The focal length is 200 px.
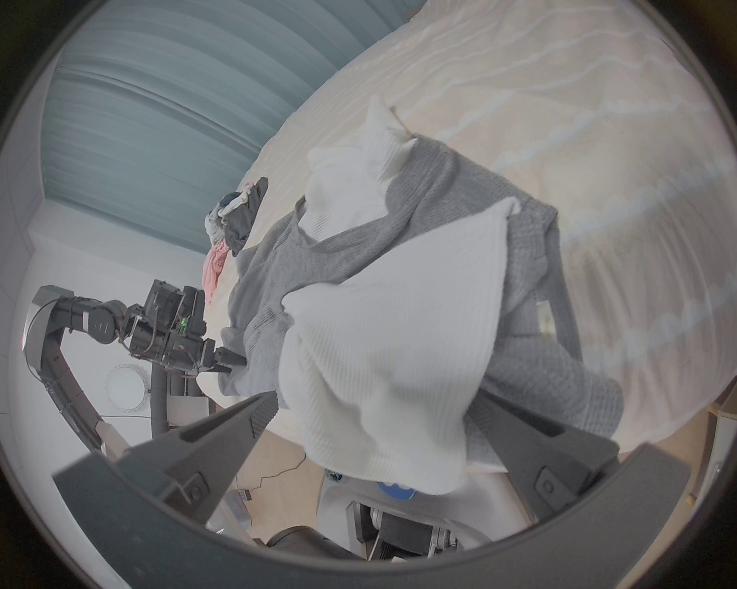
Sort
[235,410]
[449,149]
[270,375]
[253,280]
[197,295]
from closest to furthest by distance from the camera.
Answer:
1. [235,410]
2. [449,149]
3. [270,375]
4. [253,280]
5. [197,295]

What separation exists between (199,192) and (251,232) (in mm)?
1657

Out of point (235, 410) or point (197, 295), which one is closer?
point (235, 410)

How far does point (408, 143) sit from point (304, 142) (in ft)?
1.61

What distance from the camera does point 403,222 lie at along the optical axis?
163mm

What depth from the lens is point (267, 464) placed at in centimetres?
96.7

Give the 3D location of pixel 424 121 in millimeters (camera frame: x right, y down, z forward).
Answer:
(67, -205, 182)

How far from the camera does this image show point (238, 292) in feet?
1.26

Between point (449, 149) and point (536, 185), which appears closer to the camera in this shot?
point (536, 185)

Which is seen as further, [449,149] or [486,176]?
[449,149]

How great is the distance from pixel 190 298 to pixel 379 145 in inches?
104.17

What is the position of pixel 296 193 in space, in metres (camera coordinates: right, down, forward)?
(-0.141, -0.202, 0.353)

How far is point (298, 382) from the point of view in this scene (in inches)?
5.37

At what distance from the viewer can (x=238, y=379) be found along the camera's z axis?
0.999 feet

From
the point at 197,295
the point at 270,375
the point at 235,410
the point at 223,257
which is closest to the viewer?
the point at 235,410

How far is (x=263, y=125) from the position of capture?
1051 mm

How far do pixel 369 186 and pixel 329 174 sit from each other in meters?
0.06

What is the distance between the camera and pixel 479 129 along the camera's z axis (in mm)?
136

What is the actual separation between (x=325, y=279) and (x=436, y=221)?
14.0 cm

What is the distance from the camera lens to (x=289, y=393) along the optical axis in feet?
0.46

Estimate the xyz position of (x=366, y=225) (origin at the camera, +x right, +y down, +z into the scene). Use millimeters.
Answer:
(-2, -73, 201)

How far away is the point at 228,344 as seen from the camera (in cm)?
35.4

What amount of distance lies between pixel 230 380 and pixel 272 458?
1.08 meters
